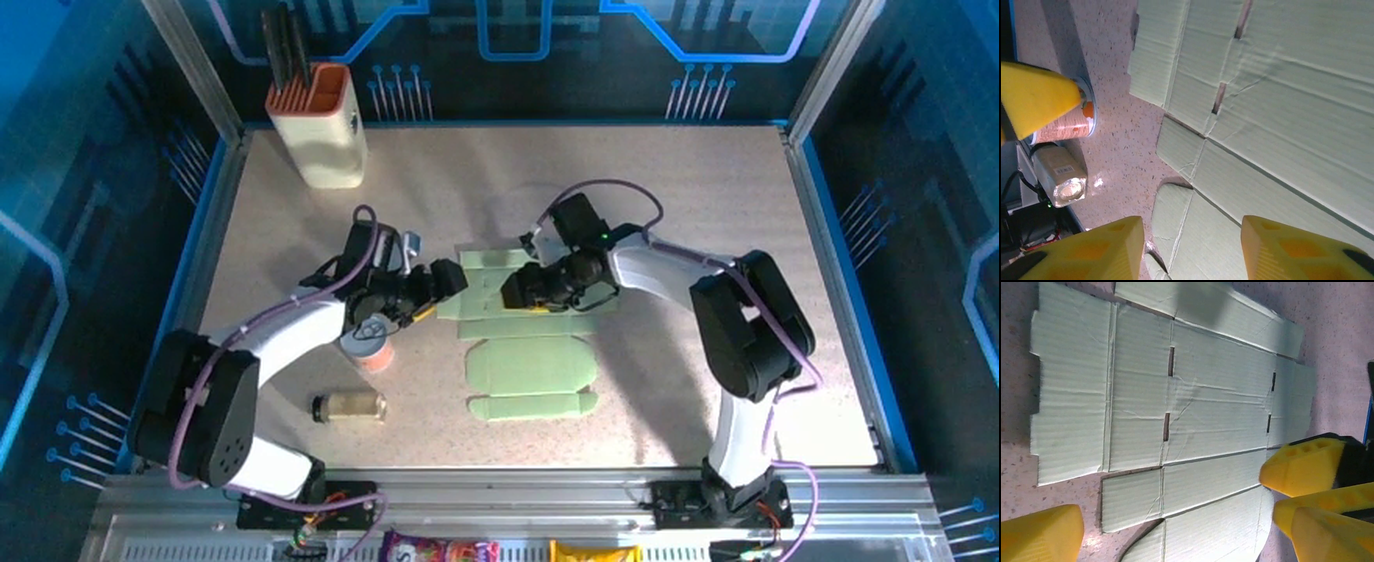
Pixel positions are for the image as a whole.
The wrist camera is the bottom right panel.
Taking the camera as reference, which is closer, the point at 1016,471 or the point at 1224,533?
the point at 1016,471

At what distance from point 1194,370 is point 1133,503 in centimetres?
10.5

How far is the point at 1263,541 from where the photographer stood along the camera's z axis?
316mm

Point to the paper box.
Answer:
[1190, 399]

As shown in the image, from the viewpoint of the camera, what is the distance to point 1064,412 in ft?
0.440

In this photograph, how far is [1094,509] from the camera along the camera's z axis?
153mm

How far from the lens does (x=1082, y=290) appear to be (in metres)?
0.133

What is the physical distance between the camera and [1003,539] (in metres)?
0.069

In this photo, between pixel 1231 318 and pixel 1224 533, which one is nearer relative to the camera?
pixel 1231 318

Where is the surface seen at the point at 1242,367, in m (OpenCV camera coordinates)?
(0.049, -0.049, 0.238)

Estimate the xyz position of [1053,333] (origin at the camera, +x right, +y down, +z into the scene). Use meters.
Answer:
(-0.066, -0.043, 0.126)

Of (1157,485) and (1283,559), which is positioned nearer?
(1157,485)

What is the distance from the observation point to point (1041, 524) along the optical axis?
73mm

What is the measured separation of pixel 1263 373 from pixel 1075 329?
0.623ft

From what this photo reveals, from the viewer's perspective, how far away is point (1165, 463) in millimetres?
187

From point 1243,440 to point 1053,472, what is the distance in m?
0.174

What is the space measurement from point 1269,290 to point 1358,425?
0.447m

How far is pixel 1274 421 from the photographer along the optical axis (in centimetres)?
29.6
